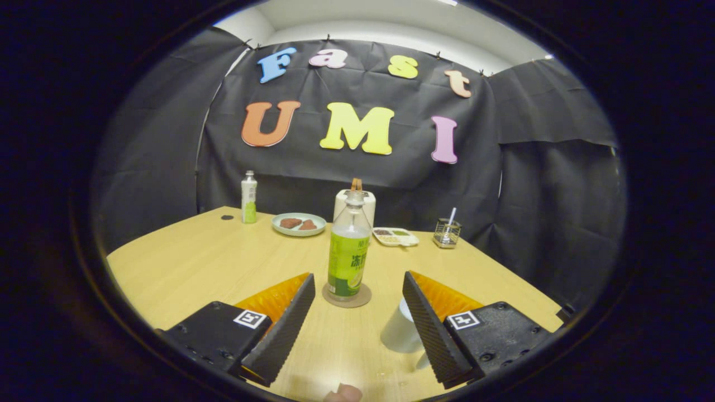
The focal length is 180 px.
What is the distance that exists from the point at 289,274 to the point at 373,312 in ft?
0.624

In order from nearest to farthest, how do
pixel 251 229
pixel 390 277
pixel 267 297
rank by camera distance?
pixel 267 297
pixel 390 277
pixel 251 229

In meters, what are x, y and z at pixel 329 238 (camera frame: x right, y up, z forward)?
(-0.113, -0.132, 0.593)

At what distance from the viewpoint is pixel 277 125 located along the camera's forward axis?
76.3 centimetres

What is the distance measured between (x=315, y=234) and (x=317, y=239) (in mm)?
40

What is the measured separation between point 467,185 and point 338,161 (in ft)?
2.335

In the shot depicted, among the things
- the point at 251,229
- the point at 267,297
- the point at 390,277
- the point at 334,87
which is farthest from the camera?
the point at 334,87

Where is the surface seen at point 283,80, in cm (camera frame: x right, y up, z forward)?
(-46.7, 84.4, 72.1)

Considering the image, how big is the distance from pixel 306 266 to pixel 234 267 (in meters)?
0.171

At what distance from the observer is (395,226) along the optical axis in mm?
880

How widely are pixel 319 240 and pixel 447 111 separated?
3.335 ft

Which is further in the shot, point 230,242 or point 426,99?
point 426,99

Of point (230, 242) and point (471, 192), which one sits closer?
point (230, 242)

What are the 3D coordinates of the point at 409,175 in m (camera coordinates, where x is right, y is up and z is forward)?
(0.227, 0.163, 0.849)

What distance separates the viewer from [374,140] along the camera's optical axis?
2.697ft

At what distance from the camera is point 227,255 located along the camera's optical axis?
1.053ft

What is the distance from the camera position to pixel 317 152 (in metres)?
0.803

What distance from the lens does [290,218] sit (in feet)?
2.232

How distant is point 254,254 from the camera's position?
1.216 ft

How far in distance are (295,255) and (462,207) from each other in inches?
34.57

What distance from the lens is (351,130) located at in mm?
808

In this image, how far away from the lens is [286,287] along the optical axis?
0.113m

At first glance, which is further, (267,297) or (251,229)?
(251,229)
